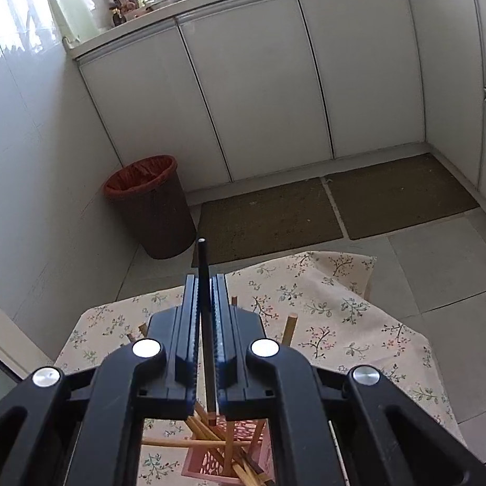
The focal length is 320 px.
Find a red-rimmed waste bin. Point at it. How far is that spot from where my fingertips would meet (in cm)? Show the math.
Where the fingertips would meet: at (208, 295), depth ≈ 12.9 cm
Red-rimmed waste bin: at (146, 192), depth ≈ 95.4 cm
Forward = object depth - fingertip depth = 95.4 - 12.9 = 82.5 cm
Right of the fingertips ≈ -18.0 cm
Down from the fingertips ≈ -7.8 cm
Total distance = √(forward² + right² + down²) = √(82.5² + (-18.0)² + (-7.8)²) = 84.8 cm
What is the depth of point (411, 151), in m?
1.076
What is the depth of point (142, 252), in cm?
118.9
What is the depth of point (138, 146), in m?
1.188
